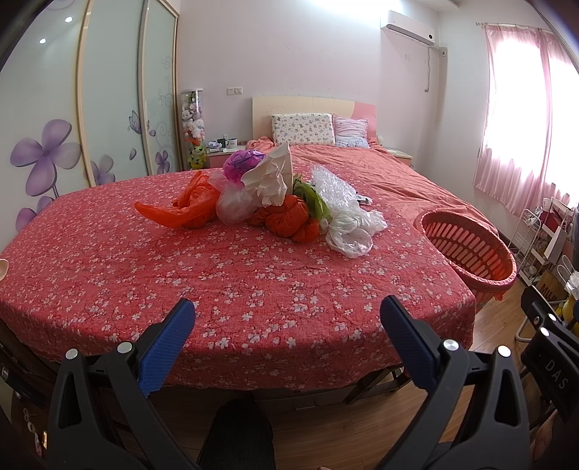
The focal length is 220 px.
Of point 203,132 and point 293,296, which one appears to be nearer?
point 293,296

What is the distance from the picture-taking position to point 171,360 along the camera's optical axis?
7.5 centimetres

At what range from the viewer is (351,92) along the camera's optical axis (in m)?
2.268

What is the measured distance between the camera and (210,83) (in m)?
1.988

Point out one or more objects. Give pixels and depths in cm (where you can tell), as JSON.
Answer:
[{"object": "orange plastic bag", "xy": [181, 208]}, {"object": "purple bag", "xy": [241, 161], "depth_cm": 32.6}, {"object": "clear plastic bag", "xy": [353, 229]}, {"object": "red floral tablecloth", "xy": [217, 289], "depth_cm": 23.8}]

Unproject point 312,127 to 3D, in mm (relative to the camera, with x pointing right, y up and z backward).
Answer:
(261, 1174, -2208)

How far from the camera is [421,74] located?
83.95 inches

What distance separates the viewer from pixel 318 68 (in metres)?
2.071

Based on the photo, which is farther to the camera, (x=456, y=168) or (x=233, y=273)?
(x=456, y=168)

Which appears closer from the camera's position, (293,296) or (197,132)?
(293,296)

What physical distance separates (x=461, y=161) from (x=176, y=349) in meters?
3.350

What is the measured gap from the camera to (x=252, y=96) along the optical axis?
85.27 inches

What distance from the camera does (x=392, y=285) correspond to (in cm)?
25.4

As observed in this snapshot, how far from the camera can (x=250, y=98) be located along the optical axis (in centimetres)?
217.5

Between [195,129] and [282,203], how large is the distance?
7.640 ft

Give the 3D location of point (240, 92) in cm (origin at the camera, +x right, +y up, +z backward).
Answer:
(-54.2, 163.0, -211.5)

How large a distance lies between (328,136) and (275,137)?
583 millimetres

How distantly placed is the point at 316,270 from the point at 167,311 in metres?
0.182
